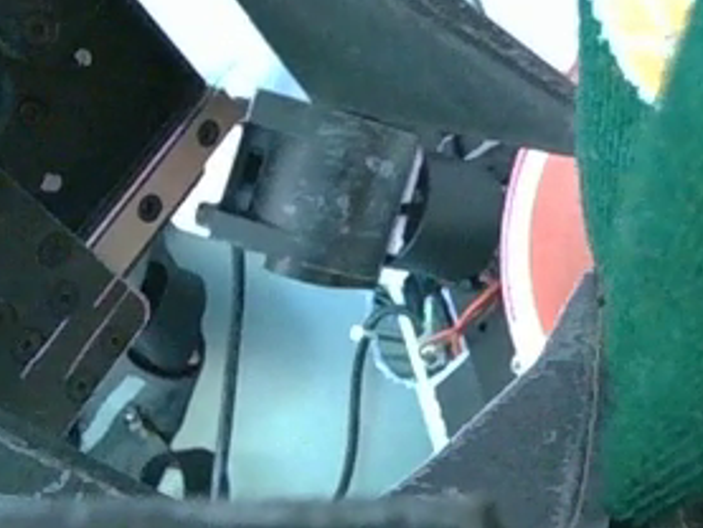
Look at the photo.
Query: I'd like the distance from the camera to point (475, 209). Answer in cm. Return JSON.
Result: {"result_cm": 53.4}
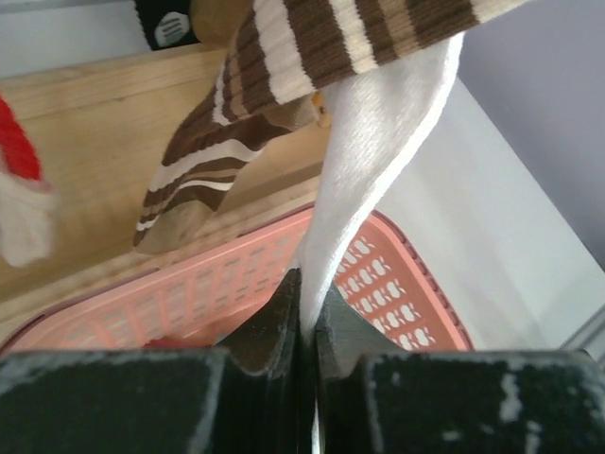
Query: I'd like the distance from the camera to point (153, 108). Answer in cm. Return JSON.
Result: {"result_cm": 50.8}
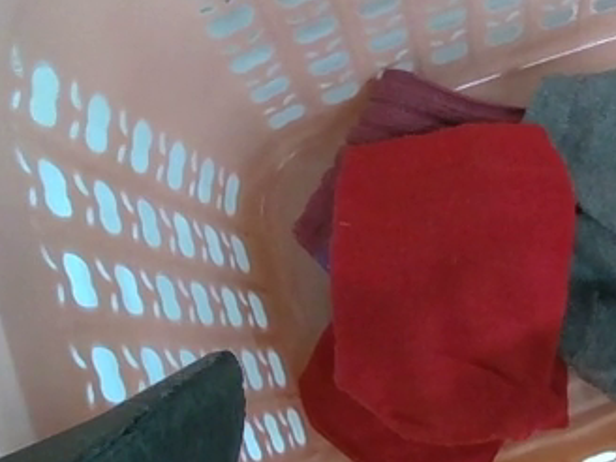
Query: I'd like the distance from the camera to point (145, 154). Answer in cm. Return JSON.
Result: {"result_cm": 24.8}
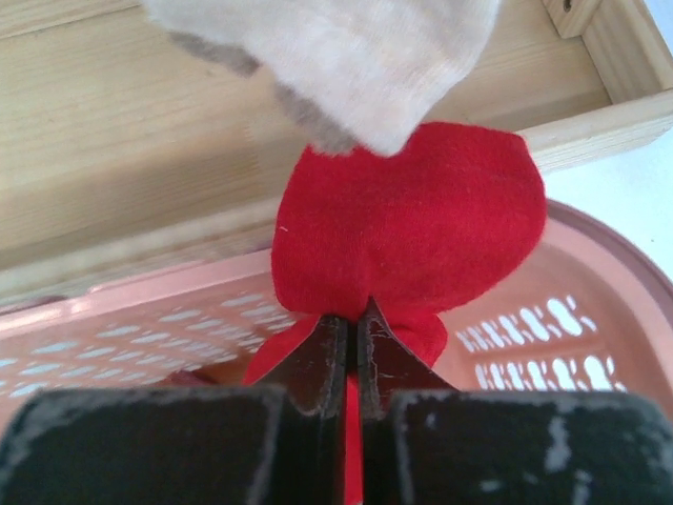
Query: I'd like the distance from the camera to point (96, 126). Answer in cm. Return JSON.
Result: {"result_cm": 34.0}
